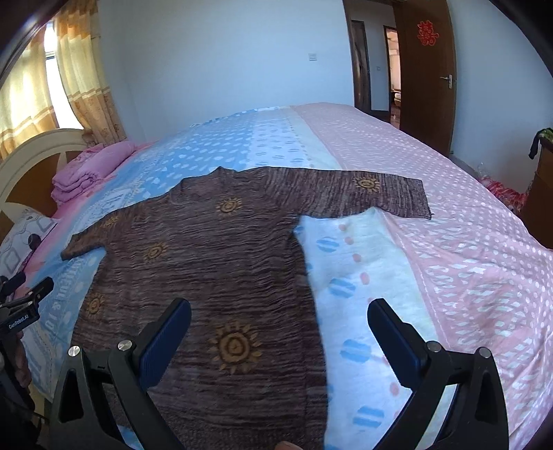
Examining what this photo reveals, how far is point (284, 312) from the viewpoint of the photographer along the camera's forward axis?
0.215m

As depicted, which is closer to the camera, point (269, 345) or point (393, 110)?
point (269, 345)

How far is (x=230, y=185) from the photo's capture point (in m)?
0.432

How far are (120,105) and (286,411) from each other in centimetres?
258.5

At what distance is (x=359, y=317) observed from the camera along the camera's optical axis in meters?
0.201

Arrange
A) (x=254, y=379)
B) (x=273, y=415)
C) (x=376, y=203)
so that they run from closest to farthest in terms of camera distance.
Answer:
1. (x=273, y=415)
2. (x=254, y=379)
3. (x=376, y=203)

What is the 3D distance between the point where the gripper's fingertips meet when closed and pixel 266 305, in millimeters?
103

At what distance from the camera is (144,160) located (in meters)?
0.821

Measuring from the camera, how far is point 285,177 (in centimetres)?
42.8

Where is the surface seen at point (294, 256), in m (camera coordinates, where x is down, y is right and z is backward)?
(0.022, 0.020, -0.267)

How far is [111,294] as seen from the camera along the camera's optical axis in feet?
0.862

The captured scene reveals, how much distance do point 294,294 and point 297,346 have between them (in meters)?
0.059

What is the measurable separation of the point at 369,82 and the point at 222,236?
4.247 metres

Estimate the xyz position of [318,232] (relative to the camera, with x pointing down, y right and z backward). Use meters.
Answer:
(-0.009, 0.056, -0.301)

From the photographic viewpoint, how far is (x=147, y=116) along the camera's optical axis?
1.821m

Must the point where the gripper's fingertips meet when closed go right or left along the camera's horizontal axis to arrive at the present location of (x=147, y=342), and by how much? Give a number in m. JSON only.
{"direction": "left", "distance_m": 0.052}

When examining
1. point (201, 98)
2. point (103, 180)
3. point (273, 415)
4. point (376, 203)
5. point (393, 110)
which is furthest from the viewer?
point (393, 110)

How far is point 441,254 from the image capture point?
23.2 centimetres

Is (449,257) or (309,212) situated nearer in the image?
(449,257)

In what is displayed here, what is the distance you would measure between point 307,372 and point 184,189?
1.525 ft

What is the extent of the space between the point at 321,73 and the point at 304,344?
2.445 metres

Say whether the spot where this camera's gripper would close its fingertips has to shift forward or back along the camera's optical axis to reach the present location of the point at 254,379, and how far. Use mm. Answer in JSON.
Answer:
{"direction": "forward", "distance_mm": 40}

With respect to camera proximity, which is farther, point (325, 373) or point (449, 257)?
point (449, 257)

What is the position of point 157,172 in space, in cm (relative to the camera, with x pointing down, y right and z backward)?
(-23.2, -43.0, -63.3)

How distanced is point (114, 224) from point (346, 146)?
0.666 metres

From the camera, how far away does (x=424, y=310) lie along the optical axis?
0.187 meters

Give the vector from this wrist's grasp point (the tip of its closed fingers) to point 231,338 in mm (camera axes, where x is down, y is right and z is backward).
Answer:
(68, -51, -71)
